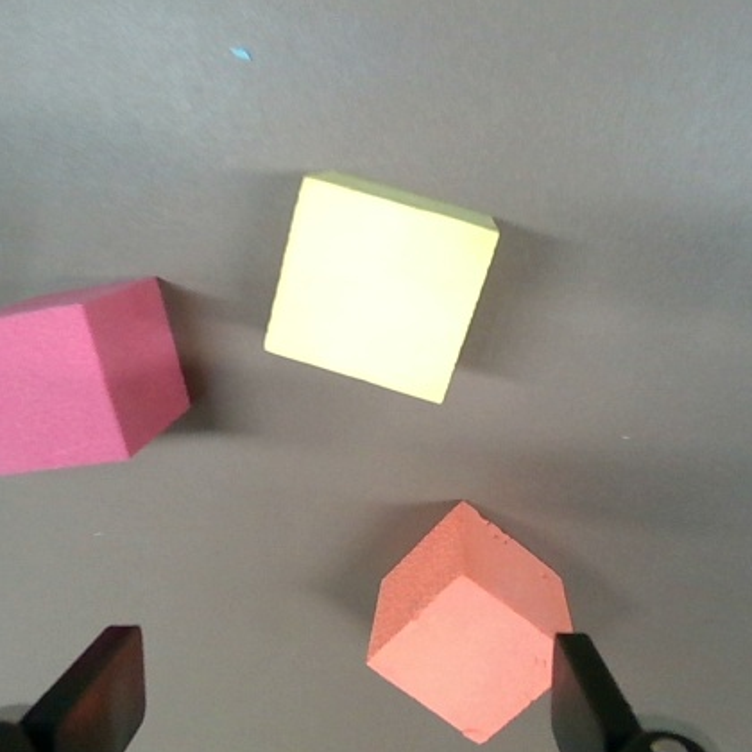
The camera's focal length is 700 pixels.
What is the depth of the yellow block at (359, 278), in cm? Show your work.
Real span ≈ 6.4 cm
Edge pixels: (284, 255), (474, 313)
Span in the image = √((474 - 284)² + (313 - 255)²) = 199 px
Distance from the camera = focal length × real span / span in the image = 700 × 6.4 / 199 = 22.5 cm
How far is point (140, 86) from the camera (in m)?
0.267
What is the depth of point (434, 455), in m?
0.309
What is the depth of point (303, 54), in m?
0.257
